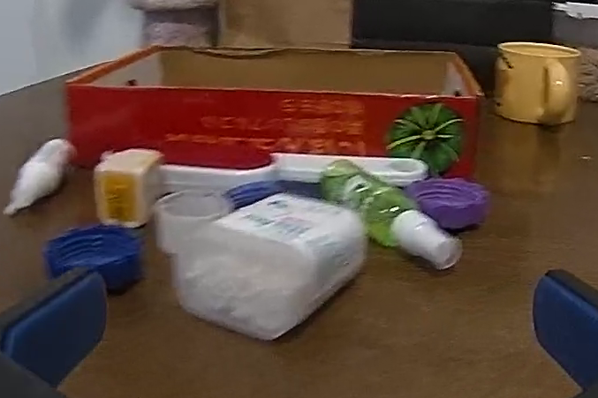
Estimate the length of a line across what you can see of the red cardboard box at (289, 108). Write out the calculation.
Physical size ≈ 32.1 cm
Endpoints: (67, 103), (478, 114)
Size in the image = √((478 - 67)² + (114 - 103)²) = 411 px
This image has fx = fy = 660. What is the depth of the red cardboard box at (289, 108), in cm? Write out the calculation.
Distance = focal length · physical size / size in the image = 660 · 32.1 / 411 = 51.5 cm
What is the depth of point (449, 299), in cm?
32.9
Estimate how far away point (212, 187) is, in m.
0.445
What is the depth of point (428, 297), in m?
0.331
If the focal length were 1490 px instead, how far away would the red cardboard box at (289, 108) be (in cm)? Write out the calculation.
Distance = focal length · physical size / size in the image = 1490 · 32.1 / 411 = 116.4 cm
